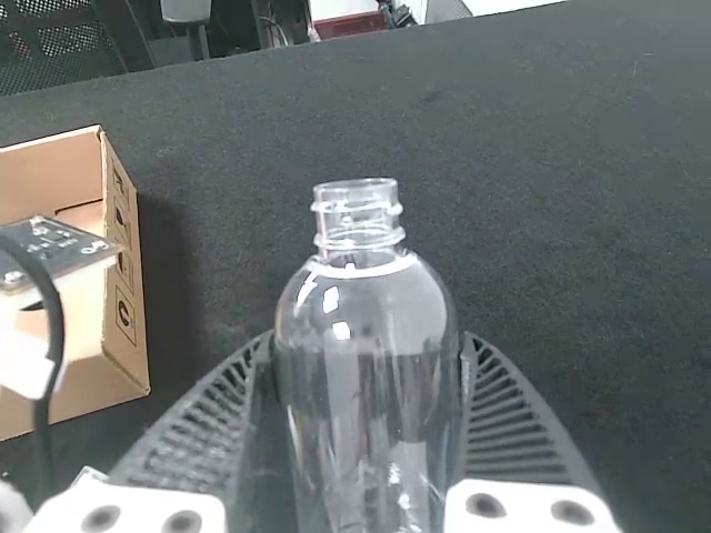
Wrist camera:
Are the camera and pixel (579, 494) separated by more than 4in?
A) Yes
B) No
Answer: B
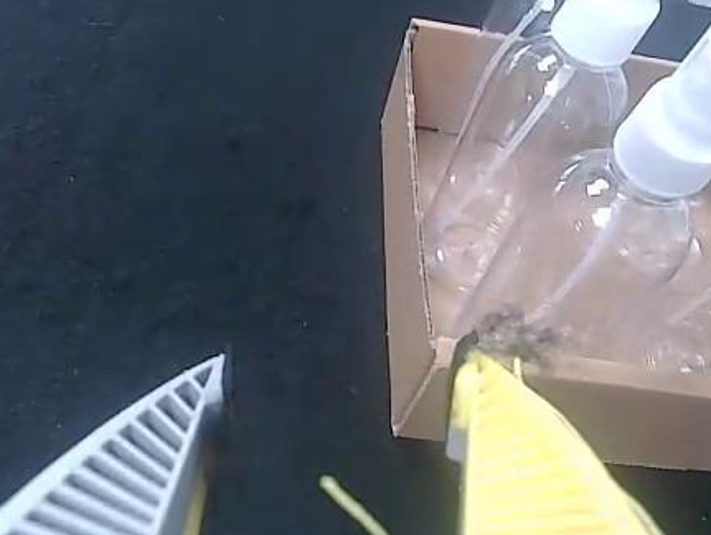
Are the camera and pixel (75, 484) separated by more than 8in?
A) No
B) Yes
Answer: A
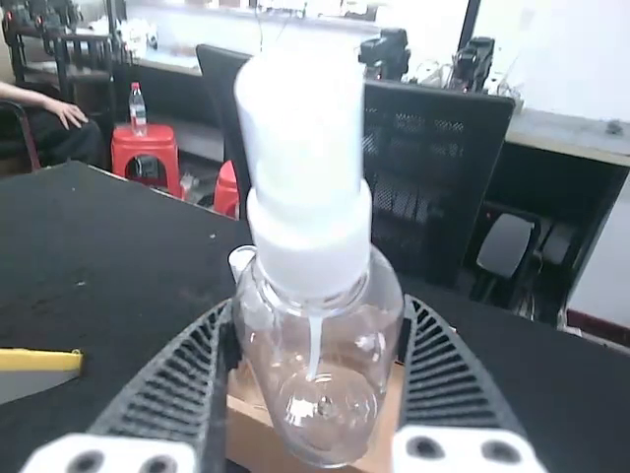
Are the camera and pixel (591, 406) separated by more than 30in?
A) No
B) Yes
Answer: A
